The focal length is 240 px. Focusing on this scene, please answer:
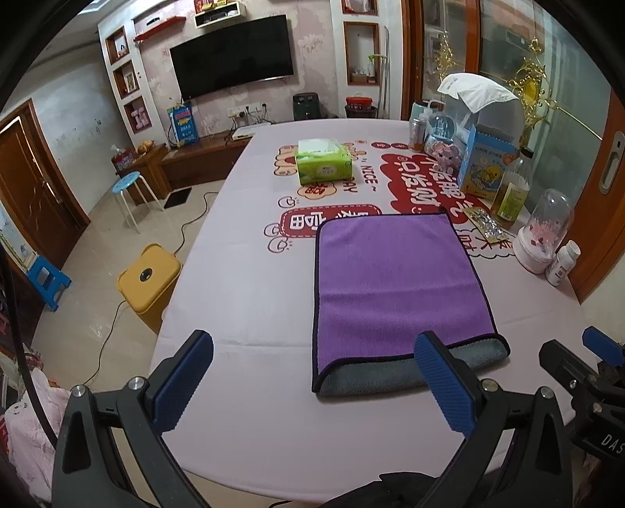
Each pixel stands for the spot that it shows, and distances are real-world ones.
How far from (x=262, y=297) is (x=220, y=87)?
2.255m

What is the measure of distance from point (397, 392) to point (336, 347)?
10.7 cm

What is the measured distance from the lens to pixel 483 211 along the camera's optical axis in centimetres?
46.8

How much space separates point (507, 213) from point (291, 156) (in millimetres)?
630

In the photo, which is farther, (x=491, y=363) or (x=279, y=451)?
(x=491, y=363)

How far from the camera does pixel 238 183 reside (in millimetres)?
627

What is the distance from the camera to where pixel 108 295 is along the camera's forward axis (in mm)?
1378

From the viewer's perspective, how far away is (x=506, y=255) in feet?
1.275

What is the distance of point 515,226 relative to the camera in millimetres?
435

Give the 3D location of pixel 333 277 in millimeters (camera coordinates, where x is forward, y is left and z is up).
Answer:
(394, -36, -20)

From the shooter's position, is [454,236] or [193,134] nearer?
[454,236]

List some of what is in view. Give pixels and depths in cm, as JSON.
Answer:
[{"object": "green tissue pack", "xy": [322, 166], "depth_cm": 54.5}, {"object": "blue box", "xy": [486, 164], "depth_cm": 43.7}, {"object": "purple towel", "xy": [395, 281], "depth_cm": 37.5}, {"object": "yellow stool", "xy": [148, 277], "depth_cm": 84.6}, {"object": "pink tablecloth", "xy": [250, 281], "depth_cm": 40.9}]

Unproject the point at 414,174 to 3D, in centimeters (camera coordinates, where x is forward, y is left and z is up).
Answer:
(58.5, -28.3, 24.8)

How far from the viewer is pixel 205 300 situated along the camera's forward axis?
39.1 centimetres

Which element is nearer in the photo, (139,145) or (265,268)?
(265,268)

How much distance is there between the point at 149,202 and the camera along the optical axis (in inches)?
82.60

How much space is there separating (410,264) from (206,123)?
8.199 feet

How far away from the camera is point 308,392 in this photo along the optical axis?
28.5cm
